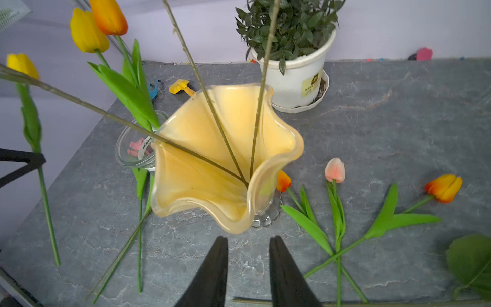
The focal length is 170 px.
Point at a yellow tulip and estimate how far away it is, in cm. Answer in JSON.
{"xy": [91, 41], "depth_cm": 21.3}
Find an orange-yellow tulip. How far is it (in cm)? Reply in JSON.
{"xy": [283, 183], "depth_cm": 32.9}
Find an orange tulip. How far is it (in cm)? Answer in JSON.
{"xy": [444, 187], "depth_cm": 26.5}
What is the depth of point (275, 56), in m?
0.317
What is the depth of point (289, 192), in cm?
33.0
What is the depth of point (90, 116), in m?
0.644
